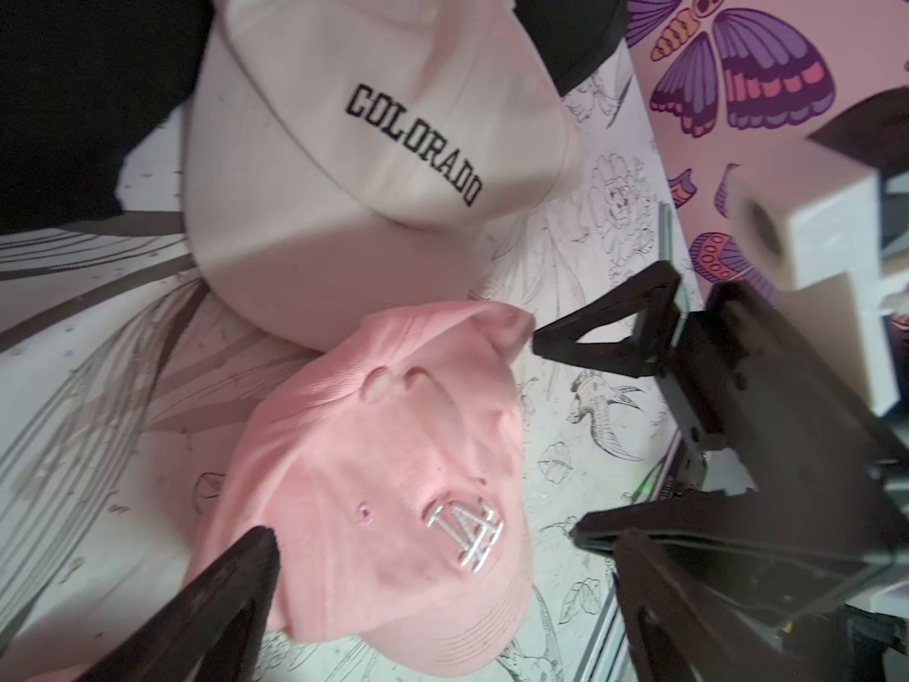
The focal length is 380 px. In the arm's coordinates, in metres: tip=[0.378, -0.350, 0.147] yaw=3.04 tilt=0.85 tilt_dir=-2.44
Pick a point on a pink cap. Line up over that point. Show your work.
Pink cap: at (378, 465)
Going straight down, the gripper lands at: (327, 480)
Offset right in the picture ~ 0.027 m
Offset up in the picture ~ 0.001 m
Picture right, in the arm's axes = (cos(yaw), sin(yaw)) = (cos(3.04), sin(3.04)) = (-0.995, 0.101)
Picture up, in the arm's axes = (-sin(yaw), cos(yaw)) = (-0.101, -0.995)
Move = offset right * picture right + offset up * picture up = 0.027 * (-0.995, 0.101) + 0.001 * (-0.101, -0.995) = (-0.027, 0.002) m
New position = tip + move = (0.378, -0.350) + (-0.027, 0.002) = (0.351, -0.348) m
Length of the move = sqrt((-0.027)**2 + 0.002**2) = 0.027 m
Lined up to begin with (within 0.02 m)? 0.027 >= 0.02, so no
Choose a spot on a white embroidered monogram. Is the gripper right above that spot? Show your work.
White embroidered monogram: at (476, 536)
Going straight down, the gripper lands at: (327, 480)
Offset right in the picture ~ 0.079 m
Offset up in the picture ~ -0.038 m
Picture right, in the arm's axes = (cos(yaw), sin(yaw)) = (cos(3.04), sin(3.04)) = (-0.995, 0.101)
Picture up, in the arm's axes = (-sin(yaw), cos(yaw)) = (-0.101, -0.995)
Move = offset right * picture right + offset up * picture up = 0.079 * (-0.995, 0.101) + (-0.038) * (-0.101, -0.995) = (-0.075, 0.046) m
New position = tip + move = (0.378, -0.350) + (-0.075, 0.046) = (0.303, -0.304) m
Length of the move = sqrt((-0.075)**2 + 0.046**2) = 0.088 m
Lined up (within 0.02 m)? 0.088 >= 0.02, so no
